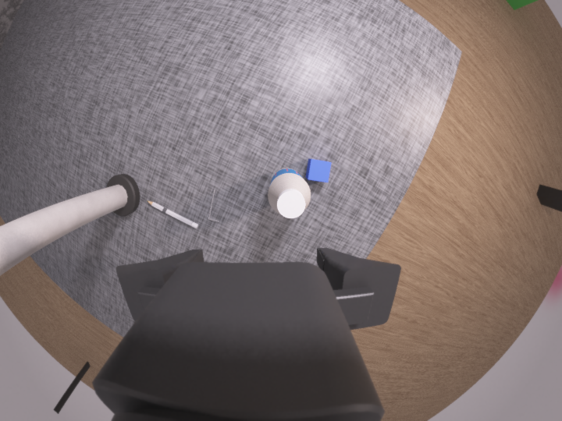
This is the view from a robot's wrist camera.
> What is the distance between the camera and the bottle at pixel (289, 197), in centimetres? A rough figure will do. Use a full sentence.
The bottle at pixel (289, 197) is at a depth of 23 cm.
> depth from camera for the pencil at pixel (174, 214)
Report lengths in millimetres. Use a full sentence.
The distance between the lens and the pencil at pixel (174, 214) is 397 mm.
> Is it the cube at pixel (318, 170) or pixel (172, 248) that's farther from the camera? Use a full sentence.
Between the cube at pixel (318, 170) and pixel (172, 248), the more distant from the lens is pixel (172, 248).
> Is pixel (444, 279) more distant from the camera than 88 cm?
Yes.
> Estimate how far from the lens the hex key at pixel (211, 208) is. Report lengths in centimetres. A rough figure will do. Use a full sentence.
The distance from the camera to the hex key at pixel (211, 208) is 40 cm.
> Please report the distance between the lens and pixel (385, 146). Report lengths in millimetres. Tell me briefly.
The camera sees pixel (385, 146) at a depth of 373 mm.
